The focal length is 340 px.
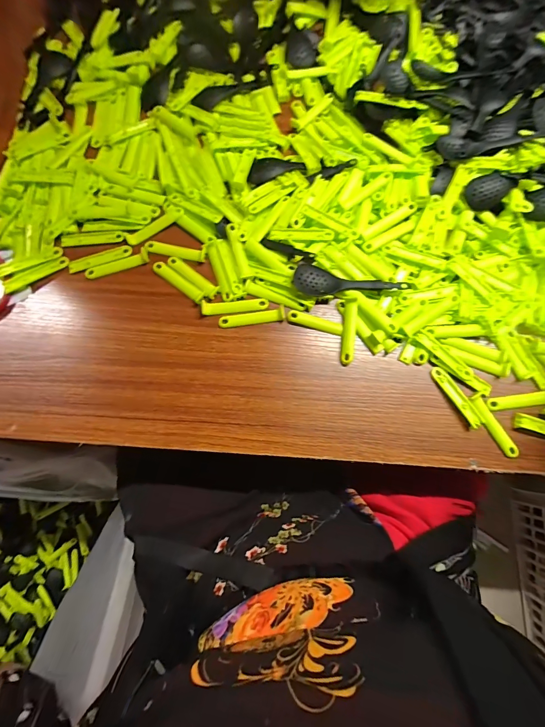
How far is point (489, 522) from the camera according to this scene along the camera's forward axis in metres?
1.009

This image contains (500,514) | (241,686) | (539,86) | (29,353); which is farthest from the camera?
(500,514)

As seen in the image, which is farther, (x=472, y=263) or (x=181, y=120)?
(x=181, y=120)

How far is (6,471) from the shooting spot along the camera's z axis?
0.561m

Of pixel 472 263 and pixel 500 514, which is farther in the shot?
pixel 500 514

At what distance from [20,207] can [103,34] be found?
287mm

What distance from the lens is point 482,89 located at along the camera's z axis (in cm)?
45.3

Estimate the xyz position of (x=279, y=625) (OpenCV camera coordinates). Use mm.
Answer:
(6, 215, 282)

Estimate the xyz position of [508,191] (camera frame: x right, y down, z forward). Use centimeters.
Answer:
(28.8, -21.0, 41.9)

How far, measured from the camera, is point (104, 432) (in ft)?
1.218

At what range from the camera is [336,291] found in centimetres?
40.4

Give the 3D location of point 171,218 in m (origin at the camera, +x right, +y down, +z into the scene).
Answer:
(-0.126, -0.181, 0.429)

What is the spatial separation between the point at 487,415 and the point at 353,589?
22.8cm

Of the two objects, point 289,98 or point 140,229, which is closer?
point 140,229

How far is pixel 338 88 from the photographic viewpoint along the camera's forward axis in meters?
0.480

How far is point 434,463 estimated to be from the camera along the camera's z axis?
14.64 inches

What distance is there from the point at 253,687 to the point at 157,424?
238mm

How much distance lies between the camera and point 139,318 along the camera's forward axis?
0.405m

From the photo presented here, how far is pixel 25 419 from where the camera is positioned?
0.379m

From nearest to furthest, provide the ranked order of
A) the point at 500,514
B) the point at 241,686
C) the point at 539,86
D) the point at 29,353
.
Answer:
the point at 241,686 → the point at 29,353 → the point at 539,86 → the point at 500,514

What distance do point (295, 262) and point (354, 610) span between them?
0.356 m

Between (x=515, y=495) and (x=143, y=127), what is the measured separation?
3.983 feet

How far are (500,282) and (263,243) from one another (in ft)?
0.925
